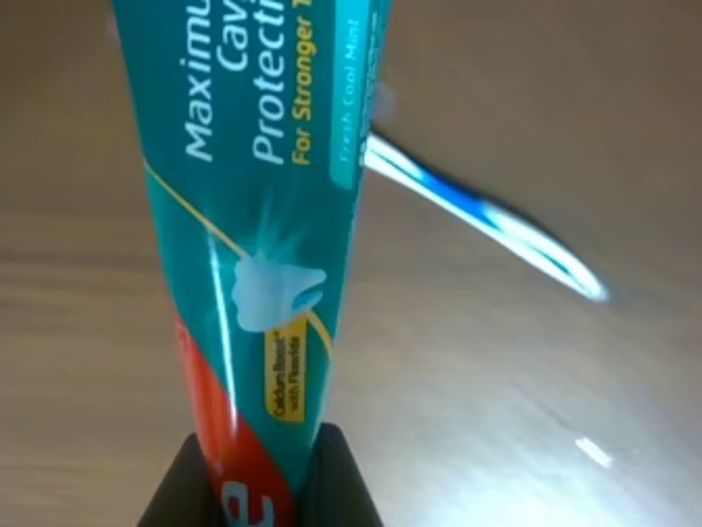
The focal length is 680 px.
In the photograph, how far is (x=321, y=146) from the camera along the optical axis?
0.07 m

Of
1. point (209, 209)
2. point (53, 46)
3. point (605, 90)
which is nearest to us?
point (209, 209)

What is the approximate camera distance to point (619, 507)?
0.29 m

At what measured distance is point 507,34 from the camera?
254 mm

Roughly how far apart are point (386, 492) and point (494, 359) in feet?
0.22

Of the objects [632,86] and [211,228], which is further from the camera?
[632,86]

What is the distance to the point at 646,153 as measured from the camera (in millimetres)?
269

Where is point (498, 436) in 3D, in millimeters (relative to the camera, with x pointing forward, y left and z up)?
(282, -56, -67)

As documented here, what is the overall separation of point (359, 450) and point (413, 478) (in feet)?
0.08

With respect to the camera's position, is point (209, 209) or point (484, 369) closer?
point (209, 209)

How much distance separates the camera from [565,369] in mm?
281

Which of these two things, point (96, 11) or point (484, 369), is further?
point (484, 369)

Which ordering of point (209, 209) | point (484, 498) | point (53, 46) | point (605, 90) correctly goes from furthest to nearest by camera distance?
1. point (484, 498)
2. point (605, 90)
3. point (53, 46)
4. point (209, 209)

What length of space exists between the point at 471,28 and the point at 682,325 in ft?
0.46

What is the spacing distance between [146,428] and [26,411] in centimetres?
4.9

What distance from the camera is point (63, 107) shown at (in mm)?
236

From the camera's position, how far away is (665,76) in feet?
0.87

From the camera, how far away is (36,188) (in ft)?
0.79

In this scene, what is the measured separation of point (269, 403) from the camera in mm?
75

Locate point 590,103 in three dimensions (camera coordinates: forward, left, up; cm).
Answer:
(26.3, -8.6, 5.9)

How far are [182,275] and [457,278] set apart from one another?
204 mm

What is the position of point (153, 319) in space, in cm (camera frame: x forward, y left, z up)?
(25.5, 7.7, -2.2)

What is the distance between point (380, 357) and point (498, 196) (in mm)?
75
